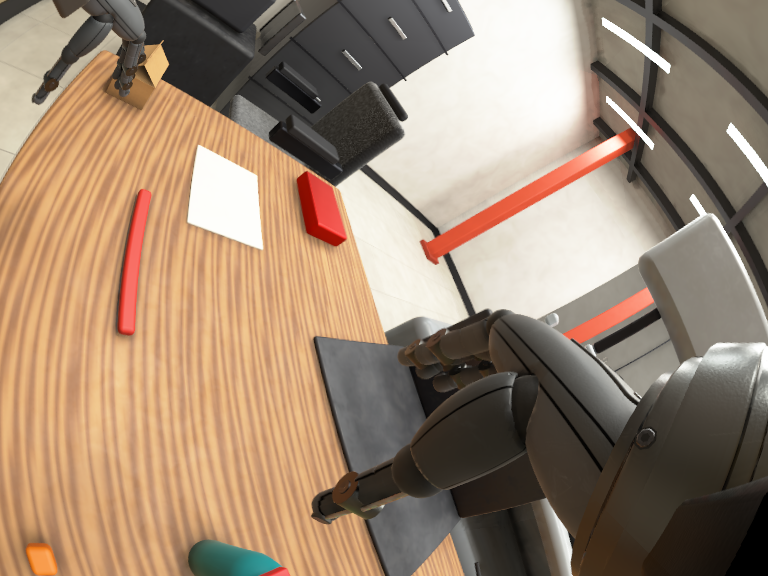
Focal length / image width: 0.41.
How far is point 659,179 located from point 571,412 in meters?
5.809

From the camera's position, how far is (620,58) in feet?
8.451

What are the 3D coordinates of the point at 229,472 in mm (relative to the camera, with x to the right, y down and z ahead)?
(-232, 277, 377)

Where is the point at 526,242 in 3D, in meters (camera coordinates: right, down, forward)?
(2.600, -0.830, 5.306)

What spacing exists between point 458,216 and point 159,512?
6410mm

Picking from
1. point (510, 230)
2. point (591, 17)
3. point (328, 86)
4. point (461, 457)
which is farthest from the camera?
point (510, 230)

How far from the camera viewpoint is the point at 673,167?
2.905 metres

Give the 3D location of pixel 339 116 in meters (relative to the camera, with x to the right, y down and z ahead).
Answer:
(-0.243, -0.935, 1.532)

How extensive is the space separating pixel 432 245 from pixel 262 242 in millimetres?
4478

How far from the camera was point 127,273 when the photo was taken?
36.2 cm

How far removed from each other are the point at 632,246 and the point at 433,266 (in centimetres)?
359.4

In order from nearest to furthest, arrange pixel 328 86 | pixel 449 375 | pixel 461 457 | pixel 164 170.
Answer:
pixel 461 457, pixel 449 375, pixel 164 170, pixel 328 86

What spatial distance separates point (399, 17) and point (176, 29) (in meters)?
1.478

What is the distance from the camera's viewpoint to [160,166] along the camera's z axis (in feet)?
1.666

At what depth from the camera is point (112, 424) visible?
0.878 ft

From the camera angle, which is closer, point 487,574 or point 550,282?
point 487,574

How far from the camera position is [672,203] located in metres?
3.389

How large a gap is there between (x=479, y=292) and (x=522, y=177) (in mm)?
2452

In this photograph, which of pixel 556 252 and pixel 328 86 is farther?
pixel 556 252

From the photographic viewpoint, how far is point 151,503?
0.835 feet

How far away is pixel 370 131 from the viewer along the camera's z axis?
1.370 m

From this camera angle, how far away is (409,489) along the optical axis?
0.079 m

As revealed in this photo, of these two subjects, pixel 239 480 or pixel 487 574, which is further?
pixel 487 574
